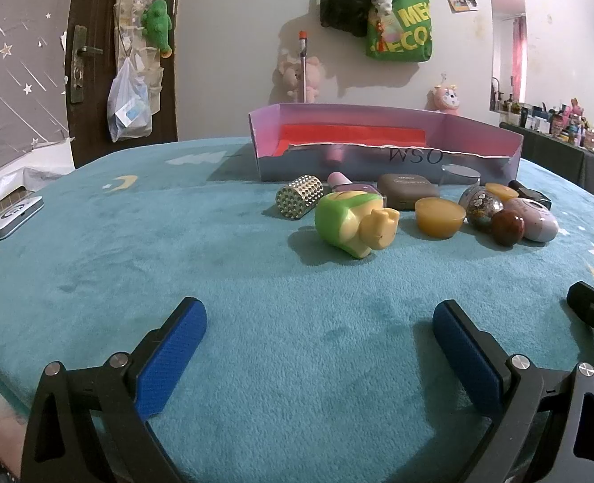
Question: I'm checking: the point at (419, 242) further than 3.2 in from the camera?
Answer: yes

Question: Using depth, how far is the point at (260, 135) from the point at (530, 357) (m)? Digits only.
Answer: 0.298

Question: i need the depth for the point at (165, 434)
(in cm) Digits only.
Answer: 6.7

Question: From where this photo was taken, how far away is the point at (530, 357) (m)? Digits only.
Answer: 0.078

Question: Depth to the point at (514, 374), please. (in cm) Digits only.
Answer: 5.5

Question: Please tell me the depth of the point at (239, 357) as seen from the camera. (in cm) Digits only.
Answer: 9.8

